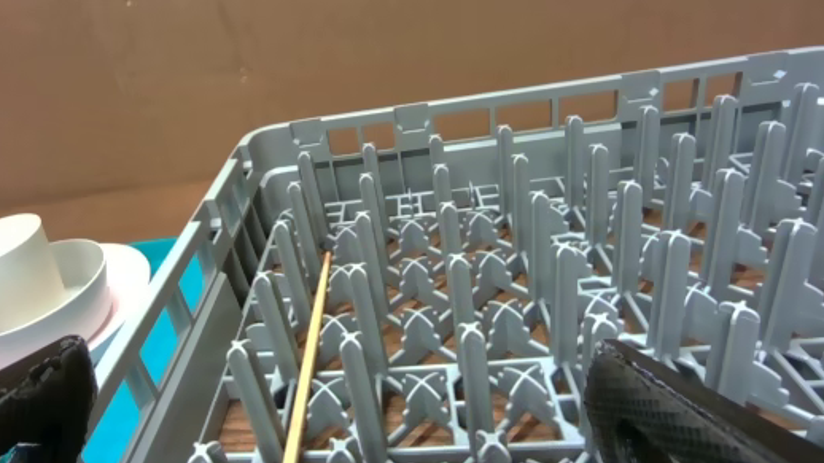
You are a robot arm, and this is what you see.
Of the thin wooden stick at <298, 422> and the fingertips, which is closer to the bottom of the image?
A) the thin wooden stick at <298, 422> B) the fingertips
A

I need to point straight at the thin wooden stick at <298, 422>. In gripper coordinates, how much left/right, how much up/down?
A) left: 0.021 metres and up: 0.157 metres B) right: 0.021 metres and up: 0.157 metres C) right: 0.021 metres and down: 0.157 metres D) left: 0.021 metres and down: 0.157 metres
D

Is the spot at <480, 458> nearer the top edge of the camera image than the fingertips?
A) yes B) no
B

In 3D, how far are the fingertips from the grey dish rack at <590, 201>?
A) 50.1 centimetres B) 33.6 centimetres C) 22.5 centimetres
B

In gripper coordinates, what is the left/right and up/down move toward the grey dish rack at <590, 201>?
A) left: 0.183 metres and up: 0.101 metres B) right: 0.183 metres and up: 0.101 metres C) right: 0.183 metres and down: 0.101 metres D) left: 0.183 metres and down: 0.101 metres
C

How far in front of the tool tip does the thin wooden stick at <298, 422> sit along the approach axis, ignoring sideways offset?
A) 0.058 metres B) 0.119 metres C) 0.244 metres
B

